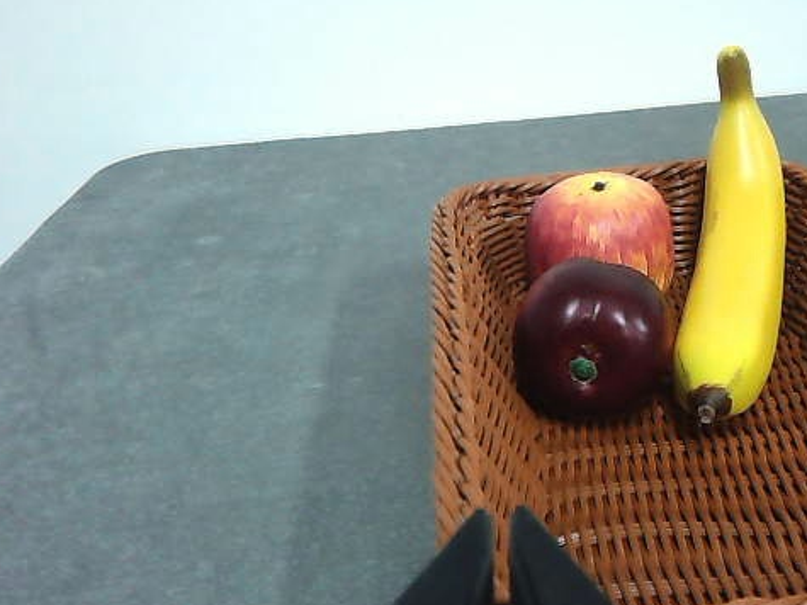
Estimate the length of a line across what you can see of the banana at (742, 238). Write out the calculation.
Actual size ≈ 3.7 cm
Edges: (700, 232), (784, 245)
Apparent size = √((784 - 700)² + (245 - 232)²) = 85 px
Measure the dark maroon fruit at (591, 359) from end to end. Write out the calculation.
Actual size ≈ 6.1 cm
Edges: (591, 260), (591, 417)
Apparent size = 417 - 260 = 157 px
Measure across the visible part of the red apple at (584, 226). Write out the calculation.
Actual size ≈ 6.4 cm
Edges: (528, 222), (671, 233)
Apparent size = √((671 - 528)² + (233 - 222)²) = 143 px
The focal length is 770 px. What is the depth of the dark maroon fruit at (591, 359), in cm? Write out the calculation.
Depth = focal length × actual size / apparent size = 770 × 6.1 / 157 = 29.9 cm
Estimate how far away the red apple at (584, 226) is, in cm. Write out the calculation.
Depth = focal length × actual size / apparent size = 770 × 6.4 / 143 = 34.5 cm
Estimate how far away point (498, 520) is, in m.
0.220
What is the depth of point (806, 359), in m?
0.345
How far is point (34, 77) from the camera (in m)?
0.640
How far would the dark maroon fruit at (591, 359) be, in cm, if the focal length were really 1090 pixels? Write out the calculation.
Depth = focal length × actual size / apparent size = 1090 × 6.1 / 157 = 42.4 cm
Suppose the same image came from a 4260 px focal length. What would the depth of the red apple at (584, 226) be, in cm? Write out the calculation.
Depth = focal length × actual size / apparent size = 4260 × 6.4 / 143 = 190.7 cm
